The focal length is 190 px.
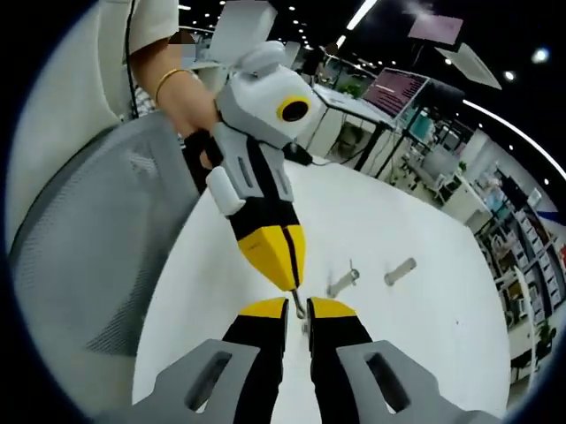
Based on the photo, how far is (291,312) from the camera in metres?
0.214

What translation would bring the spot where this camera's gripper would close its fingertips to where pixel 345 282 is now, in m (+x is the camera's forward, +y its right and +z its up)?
(0.092, 0.062, -0.021)

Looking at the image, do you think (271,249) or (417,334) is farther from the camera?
(417,334)

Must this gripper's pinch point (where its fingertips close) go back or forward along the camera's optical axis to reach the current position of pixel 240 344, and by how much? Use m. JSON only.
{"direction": "back", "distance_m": 0.071}

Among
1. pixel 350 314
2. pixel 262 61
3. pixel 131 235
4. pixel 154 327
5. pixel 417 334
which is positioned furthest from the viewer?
pixel 417 334

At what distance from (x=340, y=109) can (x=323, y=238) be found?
41.3 centimetres

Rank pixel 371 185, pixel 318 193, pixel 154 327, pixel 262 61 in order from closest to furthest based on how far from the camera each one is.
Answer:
pixel 262 61, pixel 154 327, pixel 318 193, pixel 371 185

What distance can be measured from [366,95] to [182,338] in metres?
0.996

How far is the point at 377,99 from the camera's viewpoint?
0.607m

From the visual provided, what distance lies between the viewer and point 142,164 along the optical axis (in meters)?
0.183

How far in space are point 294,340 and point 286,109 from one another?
23.8cm

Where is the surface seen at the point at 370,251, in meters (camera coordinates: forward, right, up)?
(0.333, 0.148, -0.068)

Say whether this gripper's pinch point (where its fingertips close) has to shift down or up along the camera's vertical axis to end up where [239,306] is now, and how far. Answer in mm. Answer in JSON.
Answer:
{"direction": "down", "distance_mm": 47}

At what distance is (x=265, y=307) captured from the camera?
0.294 ft

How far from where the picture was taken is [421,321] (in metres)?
0.244

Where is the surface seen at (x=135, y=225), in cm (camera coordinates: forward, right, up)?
(18.5, -20.9, -1.3)

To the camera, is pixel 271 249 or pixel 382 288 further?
pixel 382 288

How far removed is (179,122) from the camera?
0.149m

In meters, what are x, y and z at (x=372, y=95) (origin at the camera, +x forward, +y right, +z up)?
(0.642, 0.351, 0.526)

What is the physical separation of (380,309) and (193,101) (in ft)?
1.204

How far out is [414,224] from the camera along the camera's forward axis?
1.514 feet

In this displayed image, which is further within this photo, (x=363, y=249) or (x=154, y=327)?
(x=363, y=249)

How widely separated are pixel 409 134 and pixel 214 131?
190.9 centimetres

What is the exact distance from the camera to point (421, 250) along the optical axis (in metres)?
0.392

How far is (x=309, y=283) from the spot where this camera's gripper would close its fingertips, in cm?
13.2

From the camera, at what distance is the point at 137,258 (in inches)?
7.34

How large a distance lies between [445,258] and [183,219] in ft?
2.150
